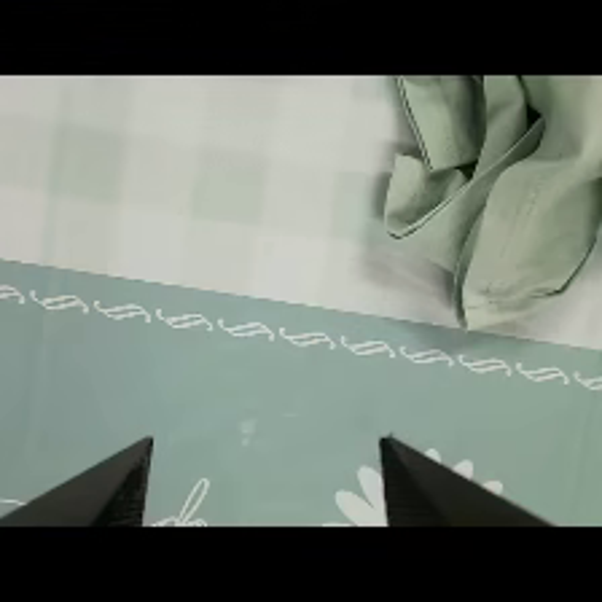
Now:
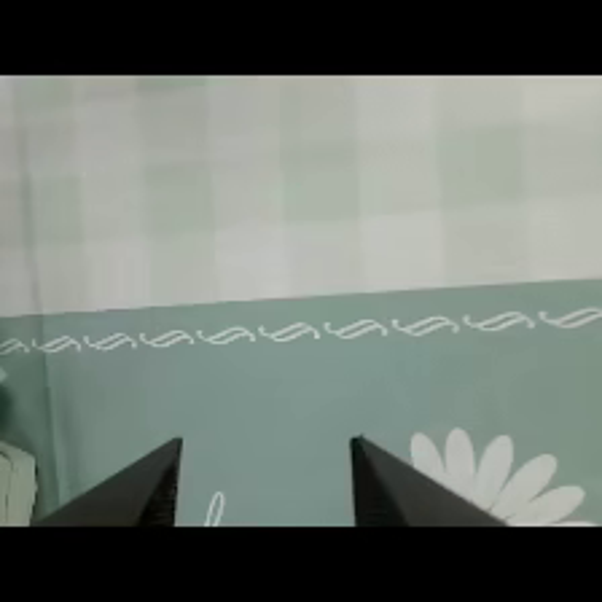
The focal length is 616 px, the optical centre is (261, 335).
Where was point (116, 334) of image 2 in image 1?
[131, 306]
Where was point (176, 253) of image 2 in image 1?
[210, 240]
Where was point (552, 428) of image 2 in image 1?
[506, 455]
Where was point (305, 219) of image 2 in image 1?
[341, 237]
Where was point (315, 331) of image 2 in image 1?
[330, 340]
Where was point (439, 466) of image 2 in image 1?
hidden
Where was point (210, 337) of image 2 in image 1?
[230, 327]
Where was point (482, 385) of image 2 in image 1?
[461, 411]
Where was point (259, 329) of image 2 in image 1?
[278, 328]
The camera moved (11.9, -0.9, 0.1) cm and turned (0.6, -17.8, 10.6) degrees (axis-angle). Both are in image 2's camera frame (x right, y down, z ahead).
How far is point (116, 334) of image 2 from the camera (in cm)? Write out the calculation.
Match in image 1: (131, 306)
Lens distortion: small
Corrected for the turn = (131, 306) rotated by (-0.6, 17.8, -10.6) degrees = (321, 319)
Disparity in x = 321 - 116 = 205 px
Pixels from centre = 321 - 261 = 60 px
Depth = (focal length · move right - pixels from centre · move ahead) / disparity = (616 · 11.9 - 60 · 0.1) / 205 = (7330.4 - 6) / 205 = 7324.4 / 205 = 35.7 cm
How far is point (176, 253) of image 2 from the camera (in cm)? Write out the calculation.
Match in image 1: (210, 240)
Lens distortion: small
Corrected for the turn = (210, 240) rotated by (-0.6, 17.8, -10.6) degrees = (386, 238)
Disparity in x = 386 - 176 = 210 px
Pixels from centre = 386 - 261 = 125 px
Depth = (focal length · move right - pixels from centre · move ahead) / disparity = (616 · 11.9 - 125 · 0.1) / 210 = (7330.4 - 12.5) / 210 = 7317.9 / 210 = 34.8 cm
